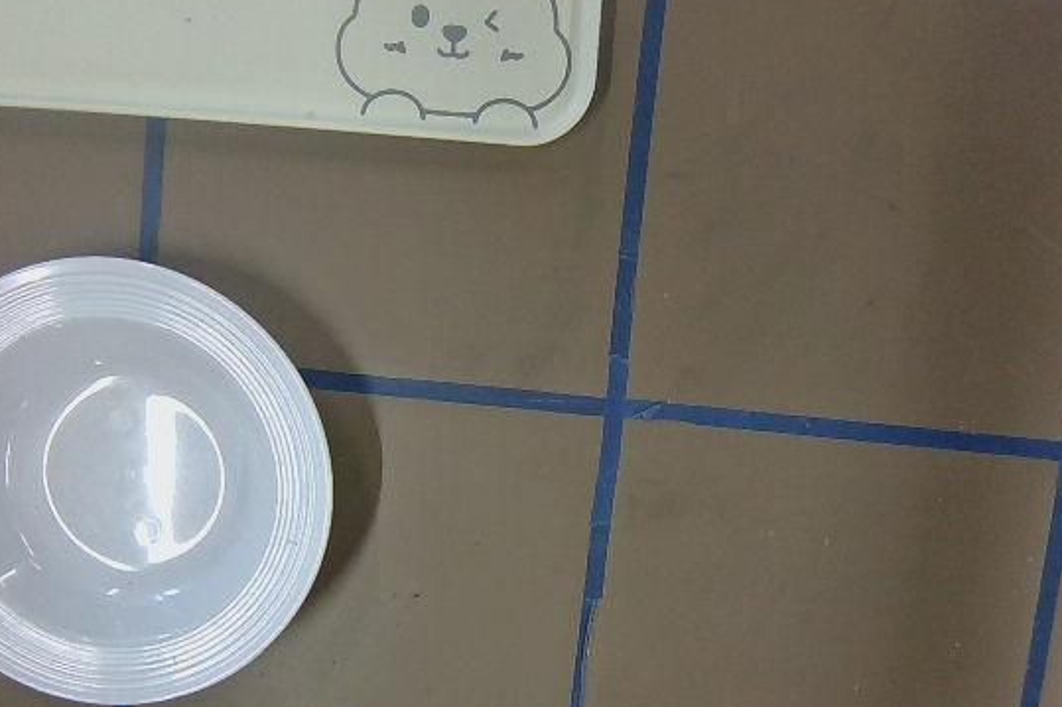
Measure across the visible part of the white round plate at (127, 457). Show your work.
Real span ≈ 22.2 cm
Edge pixels: (127, 260), (127, 704)
Apparent span = 704 − 260 = 444 px
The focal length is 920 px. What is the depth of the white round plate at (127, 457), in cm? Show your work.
Distance from the camera = focal length × real span ÷ apparent span = 920 × 22.2 ÷ 444 = 46.0 cm
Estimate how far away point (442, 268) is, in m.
0.47
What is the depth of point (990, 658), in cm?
48.6
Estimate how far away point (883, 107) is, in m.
0.46
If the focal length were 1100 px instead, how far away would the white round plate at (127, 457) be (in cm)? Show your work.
Distance from the camera = focal length × real span ÷ apparent span = 1100 × 22.2 ÷ 444 = 55.0 cm
